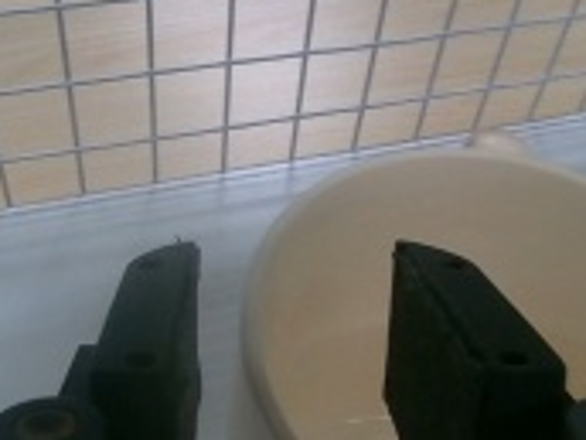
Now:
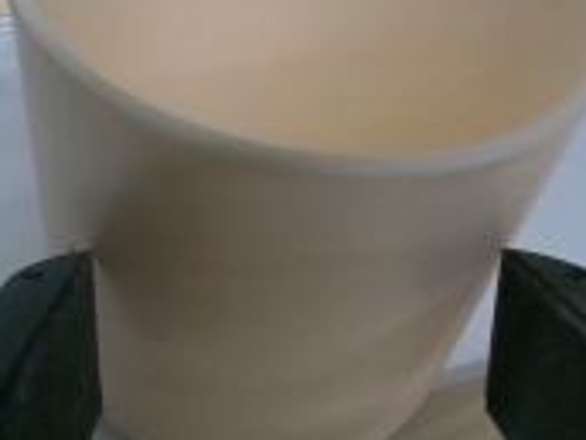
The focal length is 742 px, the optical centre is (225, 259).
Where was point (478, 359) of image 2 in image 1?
out of view
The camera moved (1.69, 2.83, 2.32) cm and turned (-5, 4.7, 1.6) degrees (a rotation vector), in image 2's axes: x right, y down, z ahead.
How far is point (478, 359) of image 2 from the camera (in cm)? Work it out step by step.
In image 1: out of view, so can't triangulate
Depth ≈ 17.8 cm
